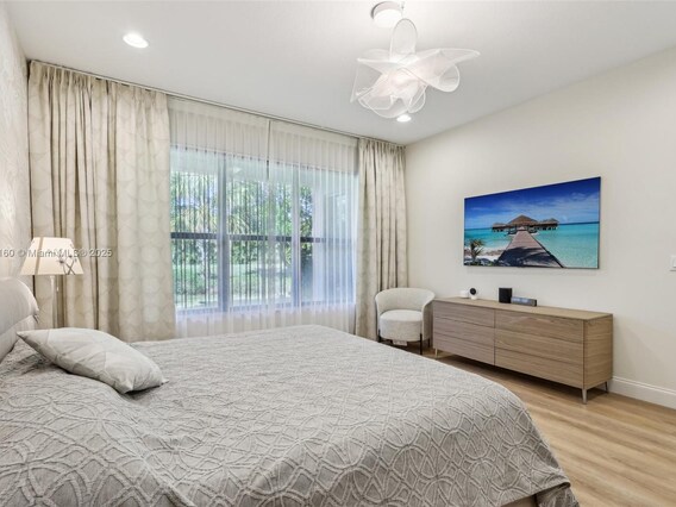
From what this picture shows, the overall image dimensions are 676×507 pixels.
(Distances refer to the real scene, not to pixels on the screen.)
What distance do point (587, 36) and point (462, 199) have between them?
79.0 inches

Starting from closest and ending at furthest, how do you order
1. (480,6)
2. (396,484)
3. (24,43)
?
(396,484)
(480,6)
(24,43)

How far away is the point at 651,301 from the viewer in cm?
285

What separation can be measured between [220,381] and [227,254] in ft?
7.83

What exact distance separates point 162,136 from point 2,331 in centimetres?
249

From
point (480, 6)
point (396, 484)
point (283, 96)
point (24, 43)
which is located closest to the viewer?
point (396, 484)

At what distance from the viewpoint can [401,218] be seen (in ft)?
16.5

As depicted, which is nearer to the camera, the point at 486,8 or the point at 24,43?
the point at 486,8

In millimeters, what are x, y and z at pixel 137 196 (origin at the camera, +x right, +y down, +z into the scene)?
(-1810, -511, 3332)

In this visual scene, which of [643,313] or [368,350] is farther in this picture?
[643,313]

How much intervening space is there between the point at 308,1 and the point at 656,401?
3.79 metres

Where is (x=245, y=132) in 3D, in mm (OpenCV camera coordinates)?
(-995, -1304, 3975)

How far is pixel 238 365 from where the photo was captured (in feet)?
6.04

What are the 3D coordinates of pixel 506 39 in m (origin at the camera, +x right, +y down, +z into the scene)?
(1.18, -1.50, 2.57)

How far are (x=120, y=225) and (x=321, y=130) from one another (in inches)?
96.5

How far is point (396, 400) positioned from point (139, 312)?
2804mm

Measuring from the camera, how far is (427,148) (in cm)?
480

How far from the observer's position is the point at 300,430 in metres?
1.13

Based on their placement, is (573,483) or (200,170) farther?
(200,170)

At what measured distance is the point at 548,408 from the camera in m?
2.78

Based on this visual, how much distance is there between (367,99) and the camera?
2.40 m

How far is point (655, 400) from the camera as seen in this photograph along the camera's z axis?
9.30 ft

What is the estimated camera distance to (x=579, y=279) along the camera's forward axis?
328 centimetres
